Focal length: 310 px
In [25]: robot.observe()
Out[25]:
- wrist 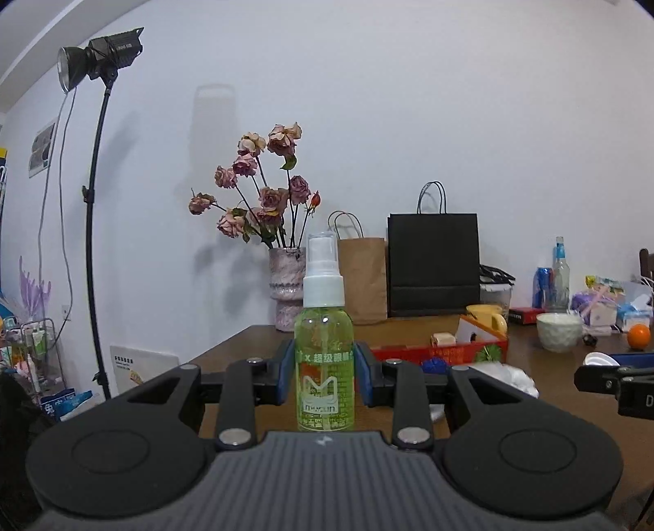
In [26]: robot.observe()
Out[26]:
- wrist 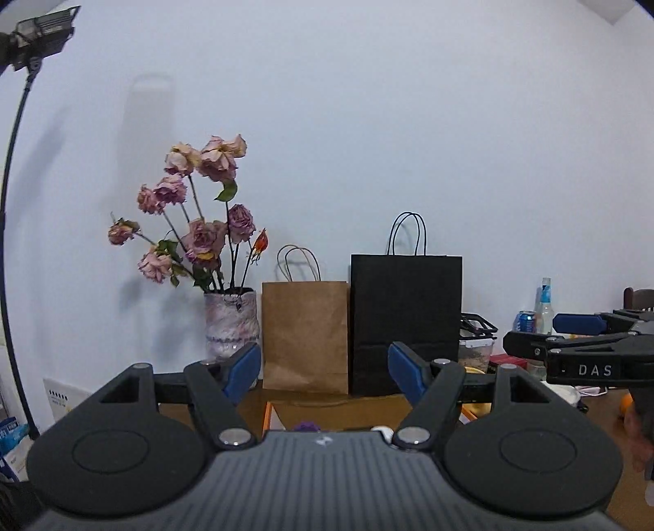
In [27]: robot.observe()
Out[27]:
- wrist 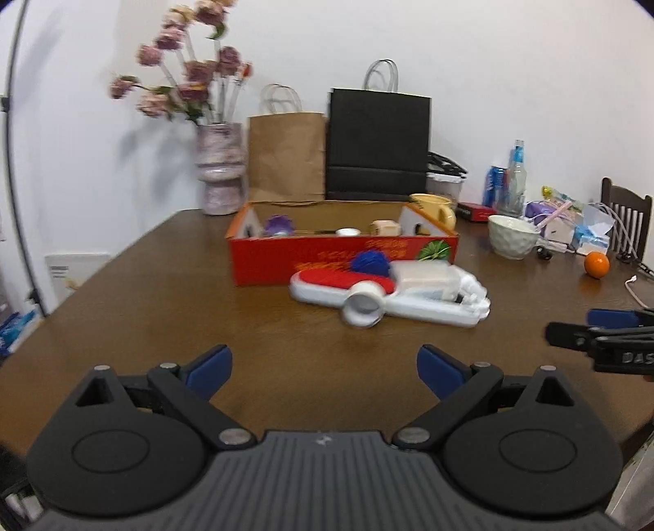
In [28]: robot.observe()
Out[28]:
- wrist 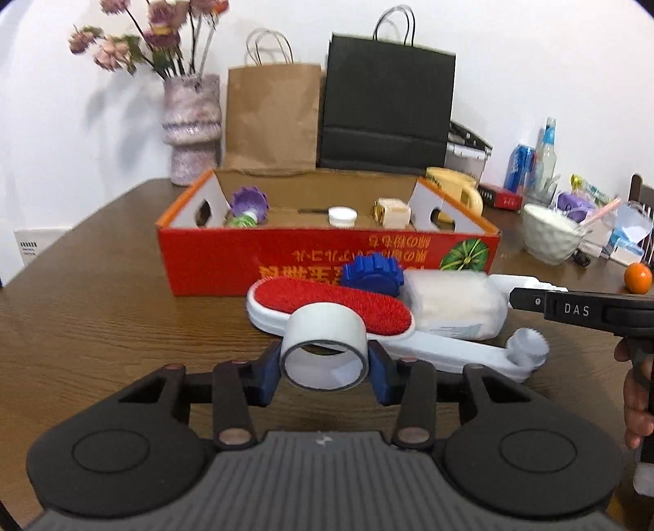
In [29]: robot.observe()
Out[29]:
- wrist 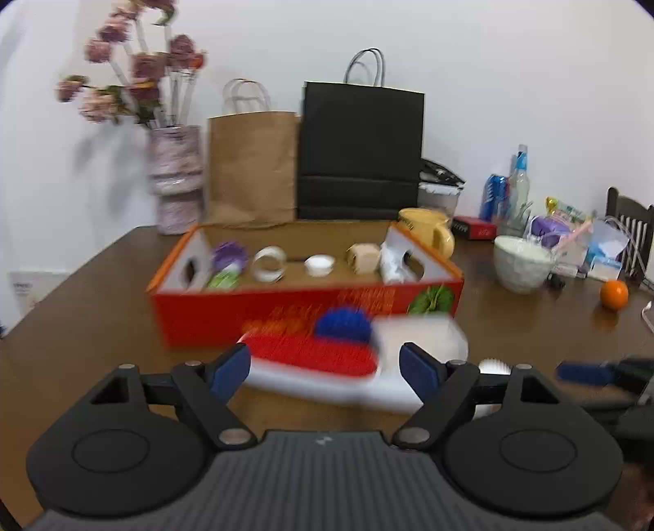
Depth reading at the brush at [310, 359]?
250 mm
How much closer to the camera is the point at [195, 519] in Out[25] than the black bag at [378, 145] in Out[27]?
660 mm
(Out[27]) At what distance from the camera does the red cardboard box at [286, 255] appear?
399 mm
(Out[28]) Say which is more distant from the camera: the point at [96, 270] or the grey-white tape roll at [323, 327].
The point at [96, 270]
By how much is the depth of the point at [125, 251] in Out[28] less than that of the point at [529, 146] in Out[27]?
445 mm
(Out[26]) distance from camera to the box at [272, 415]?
469 mm
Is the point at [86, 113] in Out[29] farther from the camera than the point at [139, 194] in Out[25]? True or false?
False
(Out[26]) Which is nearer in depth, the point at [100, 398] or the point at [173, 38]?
The point at [100, 398]
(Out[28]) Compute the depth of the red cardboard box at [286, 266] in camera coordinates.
260 mm
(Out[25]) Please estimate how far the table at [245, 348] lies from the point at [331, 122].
739 mm
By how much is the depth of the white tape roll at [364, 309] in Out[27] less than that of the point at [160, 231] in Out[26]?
422 mm
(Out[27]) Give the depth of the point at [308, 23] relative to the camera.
632 mm
